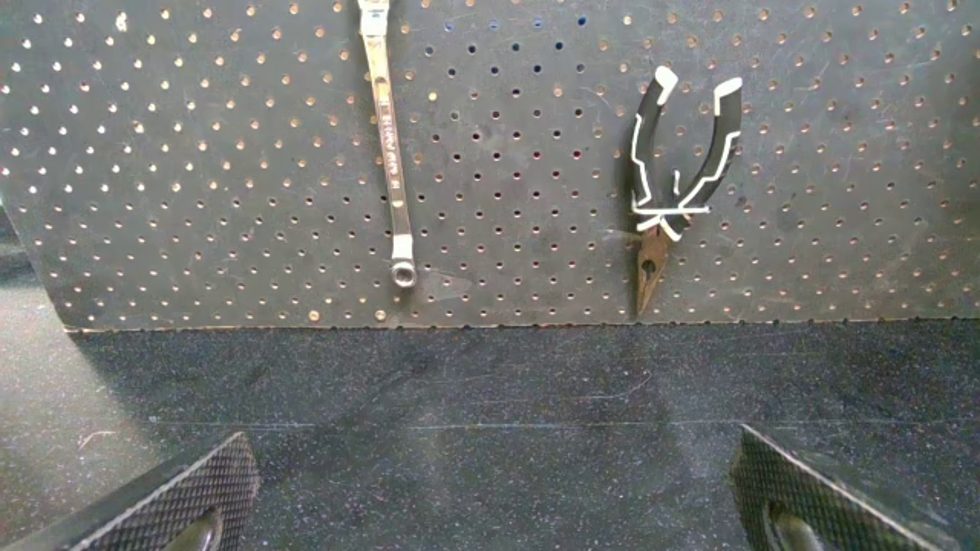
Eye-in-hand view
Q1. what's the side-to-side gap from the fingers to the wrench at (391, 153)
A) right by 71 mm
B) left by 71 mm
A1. B

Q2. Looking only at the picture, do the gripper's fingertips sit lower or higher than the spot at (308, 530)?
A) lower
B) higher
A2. B

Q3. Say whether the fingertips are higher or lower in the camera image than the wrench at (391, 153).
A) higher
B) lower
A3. B

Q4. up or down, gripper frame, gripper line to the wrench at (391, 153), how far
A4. Up by 4 mm.

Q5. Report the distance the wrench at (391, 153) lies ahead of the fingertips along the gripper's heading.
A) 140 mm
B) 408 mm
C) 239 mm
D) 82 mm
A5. C

